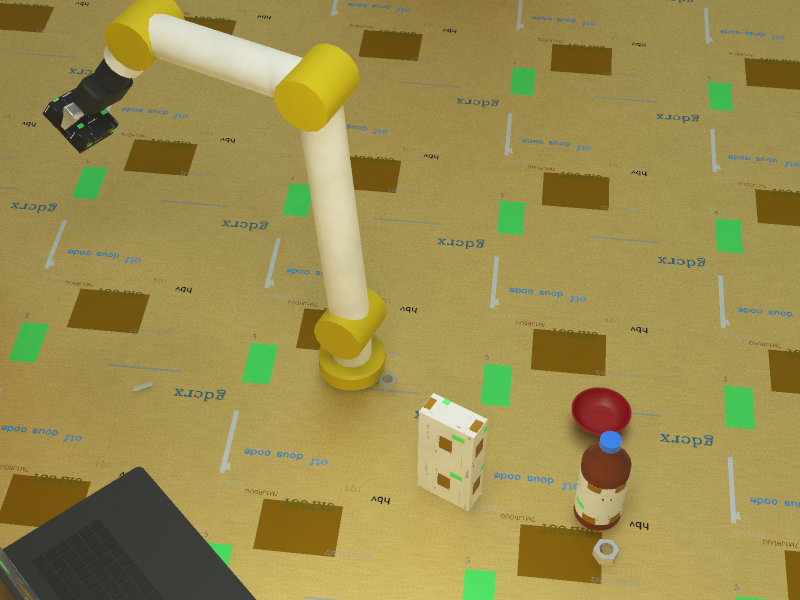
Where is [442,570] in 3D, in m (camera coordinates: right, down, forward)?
(0.061, 0.387, 2.005)

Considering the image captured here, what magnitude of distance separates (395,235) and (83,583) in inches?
32.63

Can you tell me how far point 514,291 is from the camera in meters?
2.369

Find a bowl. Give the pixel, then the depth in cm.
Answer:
(601, 411), 219.4 cm

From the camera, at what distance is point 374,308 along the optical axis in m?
2.161

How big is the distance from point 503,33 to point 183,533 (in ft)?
4.291

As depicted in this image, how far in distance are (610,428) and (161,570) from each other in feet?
2.340

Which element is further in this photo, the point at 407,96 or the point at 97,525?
the point at 407,96

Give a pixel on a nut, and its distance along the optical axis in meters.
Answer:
(607, 546), 2.024 meters

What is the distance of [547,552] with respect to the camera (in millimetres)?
2026

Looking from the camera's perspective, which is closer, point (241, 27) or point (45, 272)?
point (45, 272)

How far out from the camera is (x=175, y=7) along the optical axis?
6.642ft

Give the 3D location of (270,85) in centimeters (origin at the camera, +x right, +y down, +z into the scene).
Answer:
(-17.2, -28.6, 186.6)

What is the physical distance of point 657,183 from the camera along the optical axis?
8.365 ft

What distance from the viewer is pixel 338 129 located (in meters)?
1.881

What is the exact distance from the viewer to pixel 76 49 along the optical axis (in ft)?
9.198

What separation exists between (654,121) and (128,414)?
1.148 metres

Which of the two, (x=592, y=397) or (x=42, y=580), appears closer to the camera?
(x=42, y=580)

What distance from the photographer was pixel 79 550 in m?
2.010
